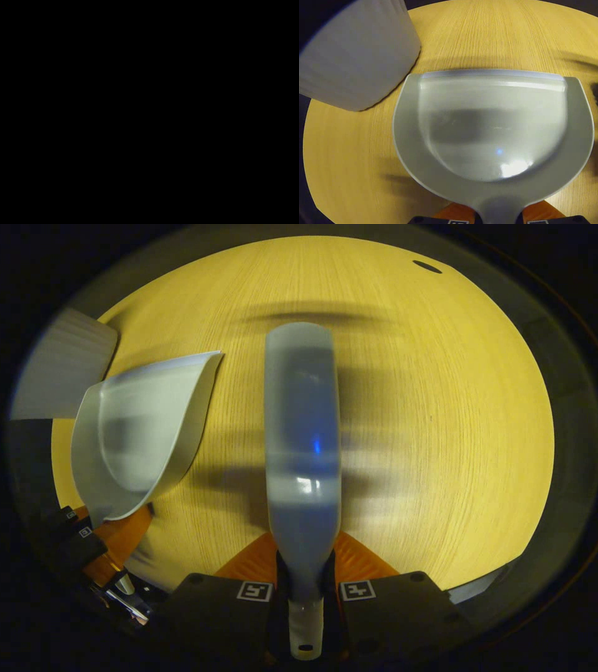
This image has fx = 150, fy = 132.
Q: How far off is the pale dustpan seen at column 493, row 125 from whoever took this picture? In millimeters, please. Reply in plain English.
A: The camera is separated from the pale dustpan seen at column 493, row 125 by 132 mm.
Q: distance from camera to the spot at column 460, row 165? In millimeters, please. Reply in plain English.
A: The camera depth at the spot at column 460, row 165 is 130 mm.
Q: What's the depth to the spot at column 499, row 129? In millimeters, please. Reply in plain English.
A: The spot at column 499, row 129 has a depth from the camera of 129 mm.
Q: Is the gap between the camera and the spot at column 504, row 219 smaller than 200 mm? Yes or no?
A: Yes.
Q: Work out how far the spot at column 555, row 144 is from the camera's viewpoint. In millimeters, please. Reply in plain English.
A: Along the camera's viewing axis, the spot at column 555, row 144 is 109 mm out.
Q: The spot at column 555, row 144 to the spot at column 504, row 219, how far? In millimeters, please. Reply in plain English.
A: The Euclidean distance from the spot at column 555, row 144 to the spot at column 504, row 219 measures 92 mm.
Q: the depth at the spot at column 444, row 194? In millimeters, please. Reply in plain English.
A: The spot at column 444, row 194 appears at a camera distance of 98 mm.
Q: Is the spot at column 566, row 219 or the spot at column 546, row 134 the nearer one? Reply in plain English.
A: When the spot at column 566, row 219 and the spot at column 546, row 134 are compared by distance to the camera, the closer is the spot at column 566, row 219.
